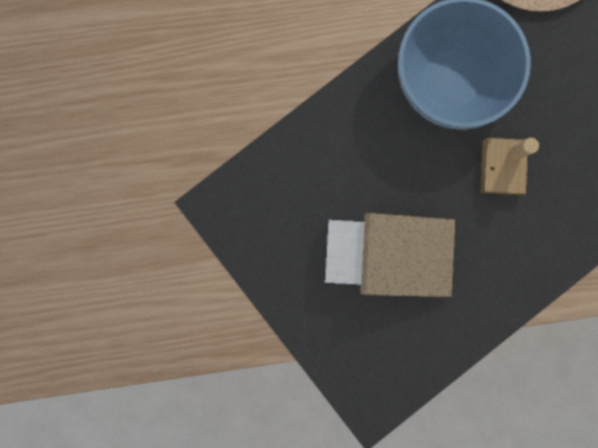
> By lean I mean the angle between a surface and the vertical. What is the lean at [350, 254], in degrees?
90
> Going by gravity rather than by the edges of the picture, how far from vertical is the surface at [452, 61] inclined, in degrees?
90
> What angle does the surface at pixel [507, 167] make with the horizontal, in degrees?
1
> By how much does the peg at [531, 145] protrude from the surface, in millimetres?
65
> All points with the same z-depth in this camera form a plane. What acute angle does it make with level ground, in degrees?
4
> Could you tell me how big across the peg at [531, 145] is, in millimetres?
18
